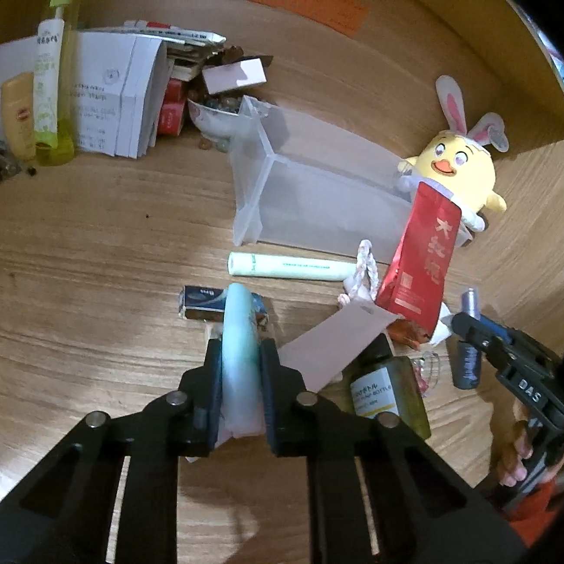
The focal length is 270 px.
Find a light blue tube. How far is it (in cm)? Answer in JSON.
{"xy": [239, 347], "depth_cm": 10.8}
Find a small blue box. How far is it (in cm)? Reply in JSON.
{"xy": [202, 300], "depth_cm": 15.3}
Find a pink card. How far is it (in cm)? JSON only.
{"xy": [334, 343], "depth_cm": 13.9}
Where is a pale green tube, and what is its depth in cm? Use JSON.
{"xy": [291, 266], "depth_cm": 18.8}
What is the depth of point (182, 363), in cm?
13.7
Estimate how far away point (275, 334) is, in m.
0.165
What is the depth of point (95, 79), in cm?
17.2
